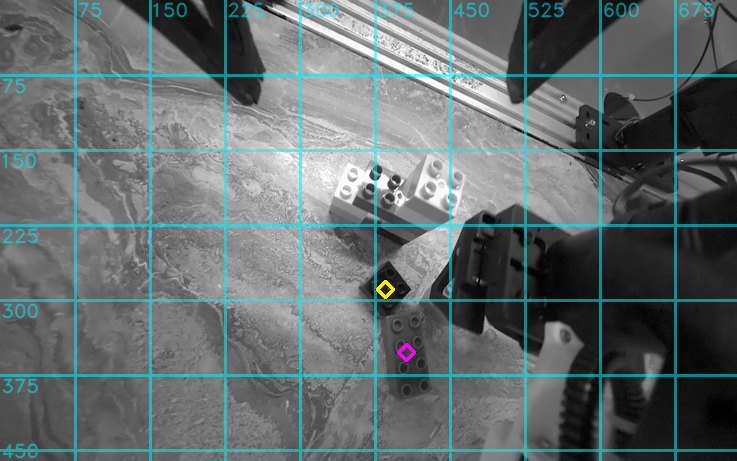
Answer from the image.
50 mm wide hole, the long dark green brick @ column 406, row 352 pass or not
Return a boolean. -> true
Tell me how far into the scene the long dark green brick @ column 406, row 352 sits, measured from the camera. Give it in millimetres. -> approx. 221 mm
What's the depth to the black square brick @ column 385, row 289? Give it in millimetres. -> approx. 226 mm
